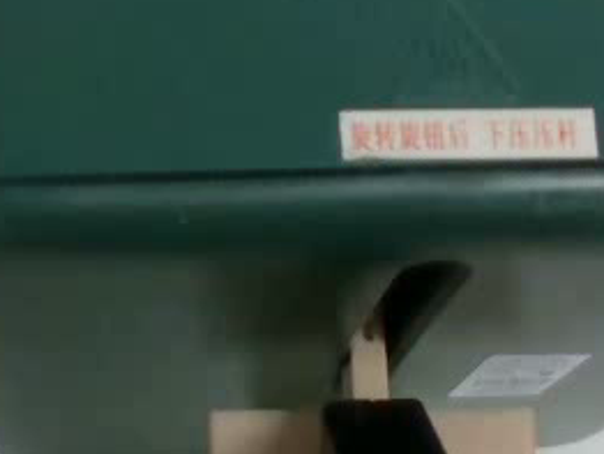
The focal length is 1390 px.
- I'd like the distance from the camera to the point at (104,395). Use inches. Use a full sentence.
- The point at (104,395) sits 9.2 inches from the camera.
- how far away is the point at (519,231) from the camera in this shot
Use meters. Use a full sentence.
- The point at (519,231) appears at a camera distance of 0.170 meters.
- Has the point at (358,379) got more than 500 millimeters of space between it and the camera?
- nope
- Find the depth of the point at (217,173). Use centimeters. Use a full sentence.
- Seen from the camera, the point at (217,173) lies at a depth of 16.2 centimeters.
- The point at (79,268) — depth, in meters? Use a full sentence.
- In camera coordinates, the point at (79,268) has a depth of 0.167 meters.
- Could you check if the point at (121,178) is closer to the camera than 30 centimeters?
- yep
